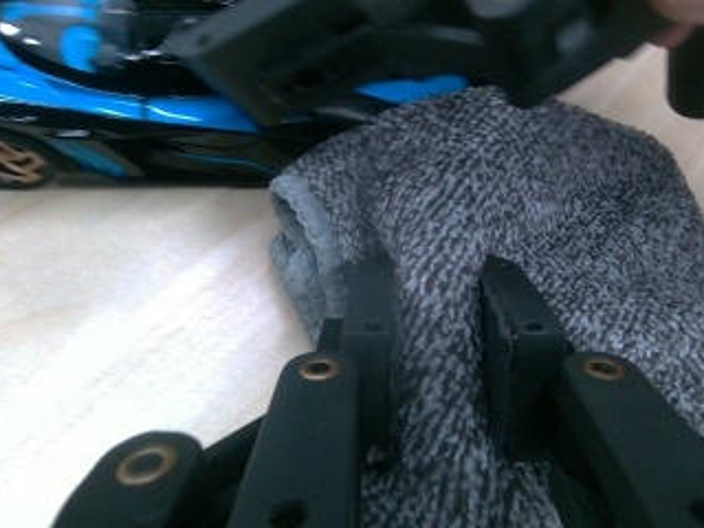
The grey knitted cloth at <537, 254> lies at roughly 9 cm from the camera.
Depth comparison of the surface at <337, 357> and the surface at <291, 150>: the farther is the surface at <291, 150>.
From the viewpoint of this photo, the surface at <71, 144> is 11 cm away.
